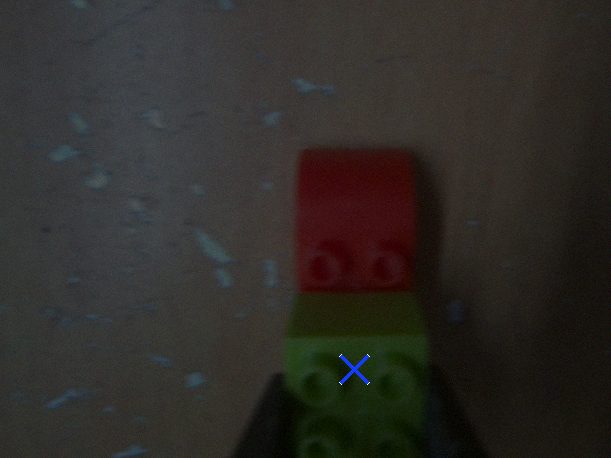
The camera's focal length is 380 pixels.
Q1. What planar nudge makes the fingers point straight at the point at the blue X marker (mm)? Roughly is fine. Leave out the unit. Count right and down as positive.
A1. +2, -16

